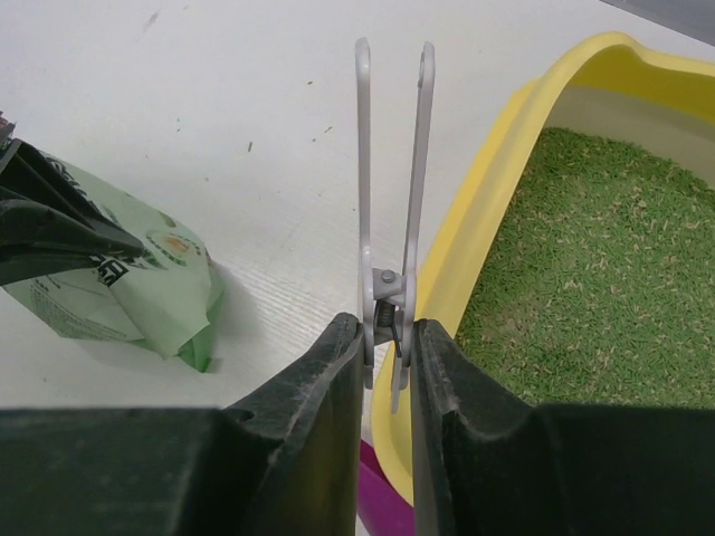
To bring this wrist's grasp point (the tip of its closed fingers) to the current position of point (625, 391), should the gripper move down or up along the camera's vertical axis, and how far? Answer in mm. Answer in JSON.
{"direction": "down", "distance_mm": 76}

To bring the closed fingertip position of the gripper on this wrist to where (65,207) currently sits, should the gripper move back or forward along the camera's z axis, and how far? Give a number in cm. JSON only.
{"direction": "forward", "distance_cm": 10.6}

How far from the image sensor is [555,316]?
37.3cm

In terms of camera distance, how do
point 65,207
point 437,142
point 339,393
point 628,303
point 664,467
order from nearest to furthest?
point 664,467, point 339,393, point 65,207, point 628,303, point 437,142

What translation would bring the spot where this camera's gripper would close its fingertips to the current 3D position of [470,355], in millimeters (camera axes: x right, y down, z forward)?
(80, 51, 225)

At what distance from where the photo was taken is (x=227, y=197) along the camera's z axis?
45.9 cm

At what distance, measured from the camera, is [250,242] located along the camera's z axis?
1.450ft

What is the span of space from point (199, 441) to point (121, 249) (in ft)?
0.873

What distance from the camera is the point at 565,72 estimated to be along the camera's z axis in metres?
0.304

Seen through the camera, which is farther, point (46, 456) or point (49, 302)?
point (49, 302)

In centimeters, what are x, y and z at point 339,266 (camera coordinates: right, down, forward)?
(-1.5, -0.2, 42.9)

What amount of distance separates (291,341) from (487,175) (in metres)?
0.208

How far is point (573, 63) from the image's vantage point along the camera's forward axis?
30.2 cm

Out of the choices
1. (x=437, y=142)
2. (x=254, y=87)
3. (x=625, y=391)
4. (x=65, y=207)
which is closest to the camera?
(x=65, y=207)

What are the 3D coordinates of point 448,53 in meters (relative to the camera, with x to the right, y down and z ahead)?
(0.097, -0.228, 0.501)

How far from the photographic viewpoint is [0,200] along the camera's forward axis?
0.198 m

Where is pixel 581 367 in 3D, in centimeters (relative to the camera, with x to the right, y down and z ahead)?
(17.3, 7.7, 35.7)

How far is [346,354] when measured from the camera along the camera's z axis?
0.354ft

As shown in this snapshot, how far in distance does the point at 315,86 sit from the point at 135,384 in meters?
0.325

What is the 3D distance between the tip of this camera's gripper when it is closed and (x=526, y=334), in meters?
0.254

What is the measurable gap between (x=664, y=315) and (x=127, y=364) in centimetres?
44.2

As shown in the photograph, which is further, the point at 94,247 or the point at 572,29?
the point at 572,29

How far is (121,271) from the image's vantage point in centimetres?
27.1

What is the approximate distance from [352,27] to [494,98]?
0.570 ft

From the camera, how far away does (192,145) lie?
0.480m

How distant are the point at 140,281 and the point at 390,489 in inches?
8.02

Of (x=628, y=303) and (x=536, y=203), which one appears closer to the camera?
(x=628, y=303)
